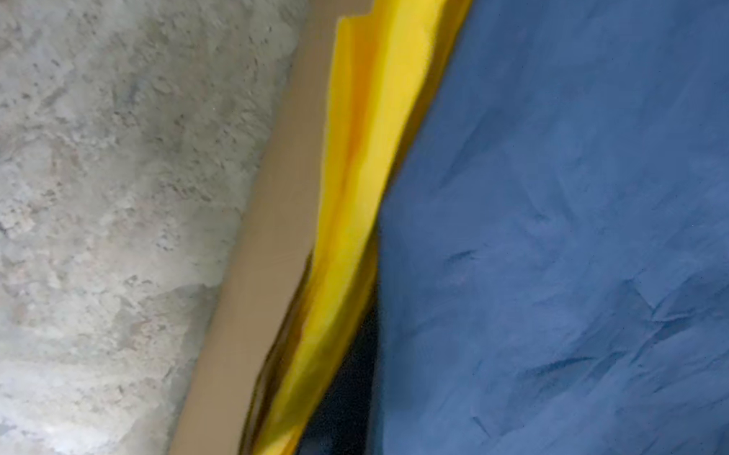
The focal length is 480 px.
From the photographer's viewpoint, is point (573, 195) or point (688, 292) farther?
point (688, 292)

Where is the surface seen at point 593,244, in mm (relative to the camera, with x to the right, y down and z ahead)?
(66, 5, 135)

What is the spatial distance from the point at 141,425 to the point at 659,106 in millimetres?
168

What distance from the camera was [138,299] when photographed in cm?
13.0

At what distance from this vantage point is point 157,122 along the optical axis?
0.408ft

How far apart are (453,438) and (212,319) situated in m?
0.072

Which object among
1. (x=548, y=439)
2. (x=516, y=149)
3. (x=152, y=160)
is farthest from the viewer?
(x=548, y=439)

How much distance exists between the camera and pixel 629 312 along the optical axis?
15.6cm

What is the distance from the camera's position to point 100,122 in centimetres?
11.8

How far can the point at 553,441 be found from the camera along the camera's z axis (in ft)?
0.511

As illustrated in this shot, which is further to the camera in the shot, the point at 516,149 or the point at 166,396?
the point at 166,396

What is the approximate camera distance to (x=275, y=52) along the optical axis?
135 mm

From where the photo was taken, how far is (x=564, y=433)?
0.514 feet

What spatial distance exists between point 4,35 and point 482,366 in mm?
130

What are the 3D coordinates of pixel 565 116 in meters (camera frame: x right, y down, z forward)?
(0.046, -0.024, 0.108)

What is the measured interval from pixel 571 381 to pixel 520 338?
32 millimetres

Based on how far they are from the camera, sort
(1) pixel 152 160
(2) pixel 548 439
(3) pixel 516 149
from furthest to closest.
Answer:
1. (2) pixel 548 439
2. (1) pixel 152 160
3. (3) pixel 516 149

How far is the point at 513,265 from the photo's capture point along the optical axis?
0.386 ft

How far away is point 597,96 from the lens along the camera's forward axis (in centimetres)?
11.4

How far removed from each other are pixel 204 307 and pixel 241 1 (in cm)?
7.7

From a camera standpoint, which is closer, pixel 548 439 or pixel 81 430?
pixel 81 430

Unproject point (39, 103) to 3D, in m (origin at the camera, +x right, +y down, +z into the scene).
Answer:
(-0.070, -0.025, 0.112)

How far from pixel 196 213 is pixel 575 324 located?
113 millimetres
